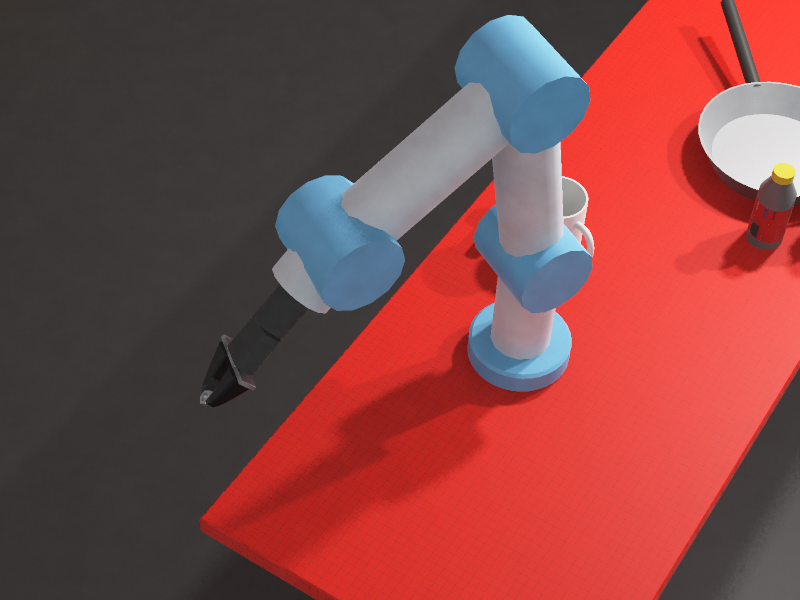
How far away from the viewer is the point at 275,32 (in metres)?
3.577

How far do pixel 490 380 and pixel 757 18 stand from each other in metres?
0.881

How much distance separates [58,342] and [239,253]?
0.399 m

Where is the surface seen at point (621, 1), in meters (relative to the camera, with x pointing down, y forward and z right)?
(-0.691, 3.690, 0.513)

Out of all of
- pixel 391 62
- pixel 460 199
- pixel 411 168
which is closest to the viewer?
pixel 411 168

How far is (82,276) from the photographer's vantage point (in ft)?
10.135

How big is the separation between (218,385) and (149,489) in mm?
1043

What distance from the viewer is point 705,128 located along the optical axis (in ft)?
7.696

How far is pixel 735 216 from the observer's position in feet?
7.460

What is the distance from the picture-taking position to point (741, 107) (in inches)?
94.42

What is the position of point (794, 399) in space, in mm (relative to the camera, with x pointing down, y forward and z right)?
(184, 2954, 731)

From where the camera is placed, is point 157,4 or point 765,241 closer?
point 765,241

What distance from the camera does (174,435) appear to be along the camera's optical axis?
285.3 centimetres

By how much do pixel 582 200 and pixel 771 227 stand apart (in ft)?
0.883

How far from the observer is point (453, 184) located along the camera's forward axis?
5.607 ft

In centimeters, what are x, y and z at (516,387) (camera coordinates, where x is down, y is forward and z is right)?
(11.2, 204.6, 15.0)

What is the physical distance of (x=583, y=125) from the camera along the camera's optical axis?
238.5cm

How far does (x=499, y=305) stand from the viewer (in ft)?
6.554

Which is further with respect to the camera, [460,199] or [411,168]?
[460,199]

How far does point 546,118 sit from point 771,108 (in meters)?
0.839

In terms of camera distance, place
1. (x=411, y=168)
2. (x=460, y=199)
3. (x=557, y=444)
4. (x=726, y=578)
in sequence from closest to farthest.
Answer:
1. (x=411, y=168)
2. (x=557, y=444)
3. (x=726, y=578)
4. (x=460, y=199)

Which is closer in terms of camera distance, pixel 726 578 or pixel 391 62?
pixel 726 578

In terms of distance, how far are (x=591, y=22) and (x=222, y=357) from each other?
6.767 ft
